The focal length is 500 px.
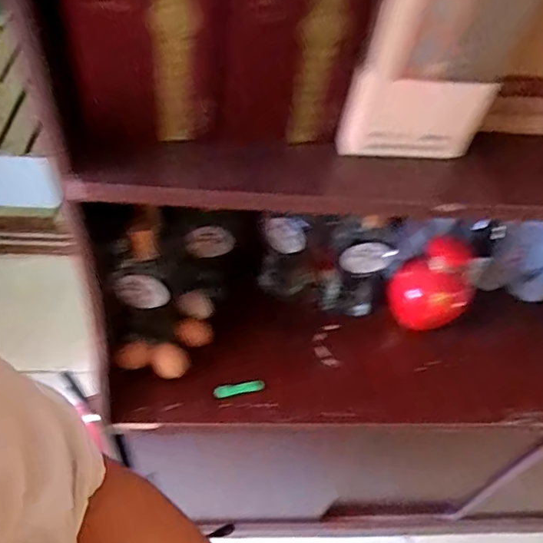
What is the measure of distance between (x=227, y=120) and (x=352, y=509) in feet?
3.299

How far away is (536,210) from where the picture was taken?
56.1cm

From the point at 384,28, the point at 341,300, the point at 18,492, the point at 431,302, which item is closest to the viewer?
the point at 18,492

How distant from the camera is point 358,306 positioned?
860 millimetres

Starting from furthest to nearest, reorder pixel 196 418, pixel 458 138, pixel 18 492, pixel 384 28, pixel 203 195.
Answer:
1. pixel 196 418
2. pixel 458 138
3. pixel 203 195
4. pixel 384 28
5. pixel 18 492

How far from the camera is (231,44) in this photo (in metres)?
0.451

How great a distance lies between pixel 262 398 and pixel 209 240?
0.823 feet

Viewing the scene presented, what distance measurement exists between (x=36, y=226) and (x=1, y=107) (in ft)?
2.487

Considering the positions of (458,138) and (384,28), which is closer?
(384,28)

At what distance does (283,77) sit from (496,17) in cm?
19.4

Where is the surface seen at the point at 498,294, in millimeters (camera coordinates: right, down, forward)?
(434, 45, 984)

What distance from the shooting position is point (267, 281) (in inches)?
35.20

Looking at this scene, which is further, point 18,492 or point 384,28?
point 384,28

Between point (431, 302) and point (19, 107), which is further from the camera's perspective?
point (19, 107)

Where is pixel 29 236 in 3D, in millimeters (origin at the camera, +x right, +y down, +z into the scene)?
(-904, -132, 1845)

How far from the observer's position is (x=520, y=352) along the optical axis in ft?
3.119

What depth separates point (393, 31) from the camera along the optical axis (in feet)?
1.458

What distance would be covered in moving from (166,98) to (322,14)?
0.576 feet

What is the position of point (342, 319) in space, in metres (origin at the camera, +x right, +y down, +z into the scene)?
(0.123, 0.085, 0.885)

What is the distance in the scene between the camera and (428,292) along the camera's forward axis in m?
0.803

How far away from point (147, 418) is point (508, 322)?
687 millimetres

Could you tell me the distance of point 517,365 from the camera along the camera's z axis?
94.7 centimetres

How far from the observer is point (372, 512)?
1201 millimetres
